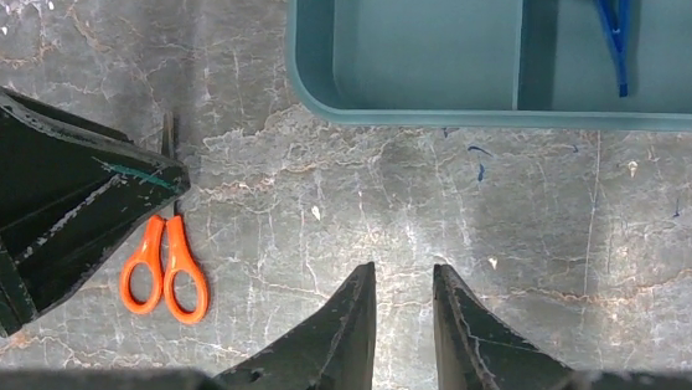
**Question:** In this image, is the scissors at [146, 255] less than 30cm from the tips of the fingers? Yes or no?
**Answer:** yes

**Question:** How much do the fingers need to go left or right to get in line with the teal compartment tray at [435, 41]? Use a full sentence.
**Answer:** The left-right offset of the teal compartment tray at [435, 41] with respect to the end effector is 0.4in to the right.

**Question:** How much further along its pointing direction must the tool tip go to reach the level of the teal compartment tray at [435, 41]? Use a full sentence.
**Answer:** In the gripper's forward direction, the gap from the tips to the teal compartment tray at [435, 41] measures 3.6in.

